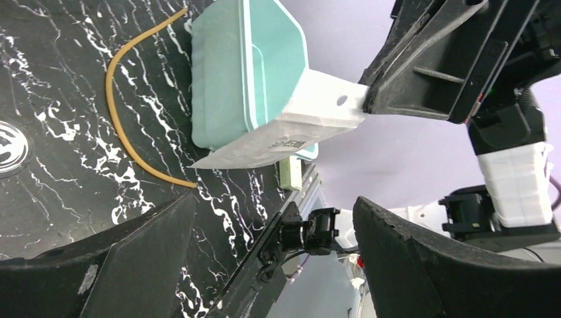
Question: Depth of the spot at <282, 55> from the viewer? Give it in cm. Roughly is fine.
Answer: 62cm

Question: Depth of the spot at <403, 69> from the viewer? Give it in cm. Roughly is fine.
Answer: 13cm

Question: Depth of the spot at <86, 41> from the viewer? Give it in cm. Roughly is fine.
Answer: 36cm

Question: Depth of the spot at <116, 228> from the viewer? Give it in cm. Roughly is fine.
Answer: 10cm

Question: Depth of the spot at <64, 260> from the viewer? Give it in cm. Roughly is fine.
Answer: 6cm

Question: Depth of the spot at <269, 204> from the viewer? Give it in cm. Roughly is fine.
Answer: 64cm

